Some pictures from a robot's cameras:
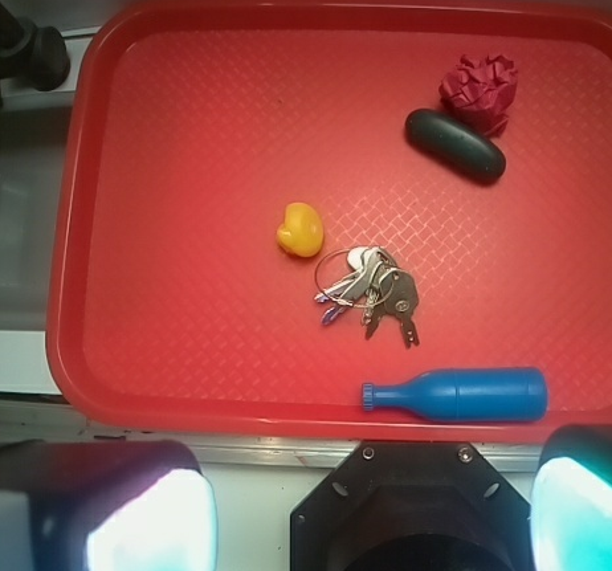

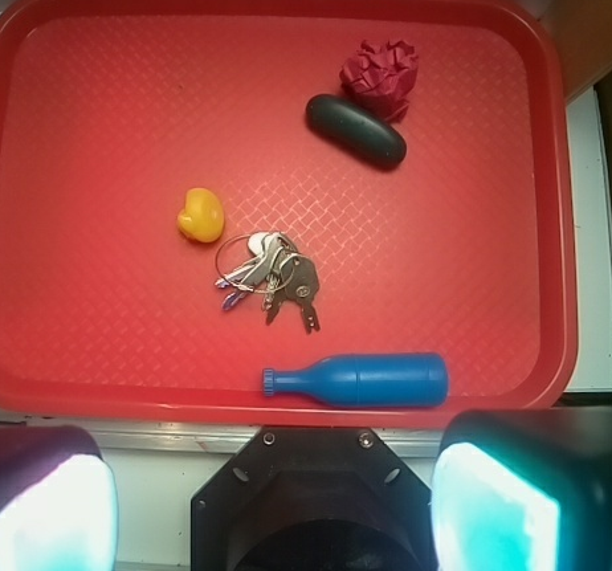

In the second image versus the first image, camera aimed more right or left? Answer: right
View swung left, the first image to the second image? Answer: no
